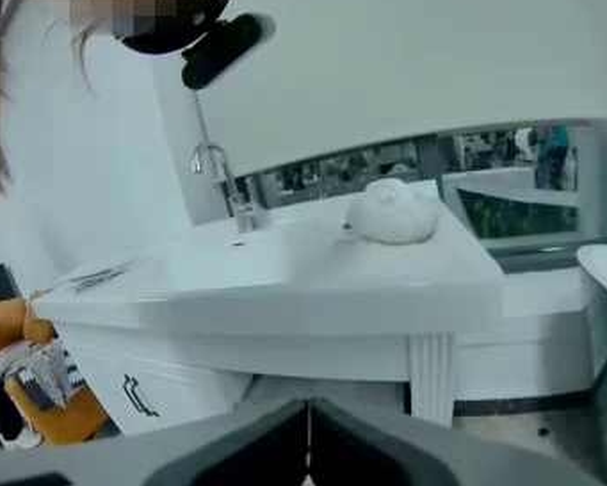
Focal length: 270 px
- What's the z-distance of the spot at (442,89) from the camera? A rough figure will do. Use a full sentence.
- The spot at (442,89) has a depth from the camera of 27 in.
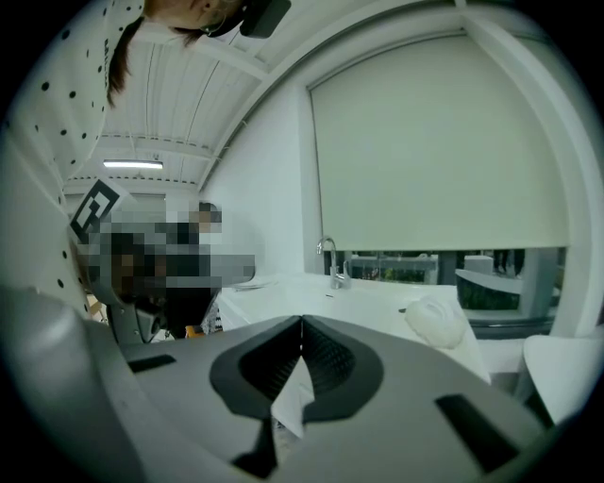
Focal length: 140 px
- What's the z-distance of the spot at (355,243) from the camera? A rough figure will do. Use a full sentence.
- The spot at (355,243) has a depth from the camera of 34 in.
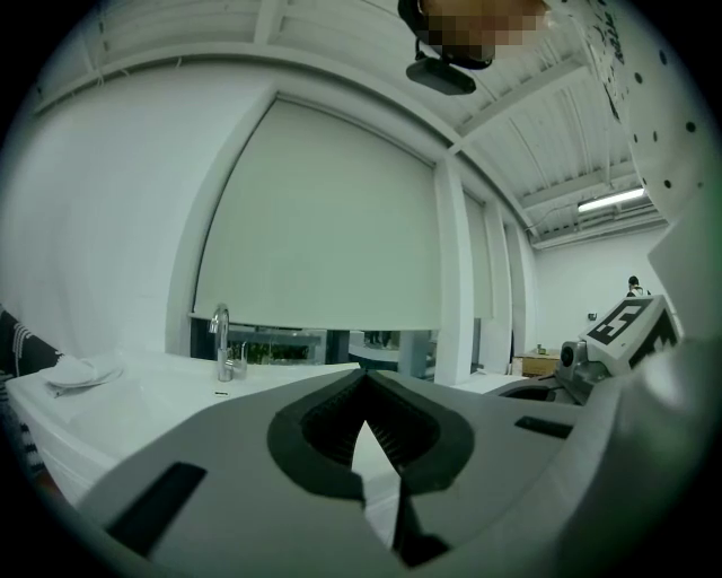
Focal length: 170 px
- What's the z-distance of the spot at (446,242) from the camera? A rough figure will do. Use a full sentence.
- The spot at (446,242) has a depth from the camera of 53 in.
